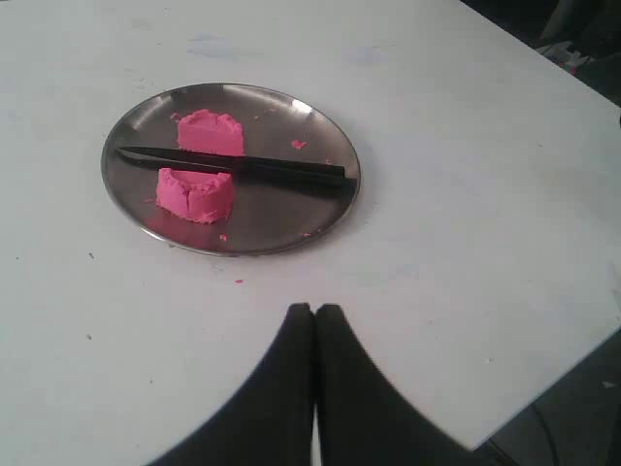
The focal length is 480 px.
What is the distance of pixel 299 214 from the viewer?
18.78 inches

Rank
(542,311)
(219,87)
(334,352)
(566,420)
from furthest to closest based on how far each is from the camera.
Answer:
(219,87) → (542,311) → (566,420) → (334,352)

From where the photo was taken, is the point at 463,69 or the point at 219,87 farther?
the point at 463,69

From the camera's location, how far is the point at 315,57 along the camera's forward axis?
70.2 centimetres

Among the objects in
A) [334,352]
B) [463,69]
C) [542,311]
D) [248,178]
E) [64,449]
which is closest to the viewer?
[334,352]

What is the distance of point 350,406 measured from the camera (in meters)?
0.074

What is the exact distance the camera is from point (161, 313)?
38.1 centimetres

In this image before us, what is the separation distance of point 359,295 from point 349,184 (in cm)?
13.1

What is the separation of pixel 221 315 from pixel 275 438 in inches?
13.19

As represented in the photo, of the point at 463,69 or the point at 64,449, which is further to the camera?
the point at 463,69

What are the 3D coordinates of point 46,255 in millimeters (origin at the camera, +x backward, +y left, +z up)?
(-398, 217, -37)

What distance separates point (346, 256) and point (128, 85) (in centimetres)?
34.1

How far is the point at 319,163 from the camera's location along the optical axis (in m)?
0.530

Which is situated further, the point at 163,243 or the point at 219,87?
the point at 219,87

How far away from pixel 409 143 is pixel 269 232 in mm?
240

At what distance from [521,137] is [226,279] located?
0.454 meters

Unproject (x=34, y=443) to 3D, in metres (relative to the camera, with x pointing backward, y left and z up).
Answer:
(-0.302, 0.172, -0.145)

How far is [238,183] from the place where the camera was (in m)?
0.491

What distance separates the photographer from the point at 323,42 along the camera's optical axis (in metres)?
0.738

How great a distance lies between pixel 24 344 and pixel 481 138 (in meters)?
0.549

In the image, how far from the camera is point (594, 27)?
254.2 cm

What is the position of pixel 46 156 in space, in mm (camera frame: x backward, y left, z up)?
(-474, 258, 54)

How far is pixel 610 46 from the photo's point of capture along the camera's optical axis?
249.7 cm
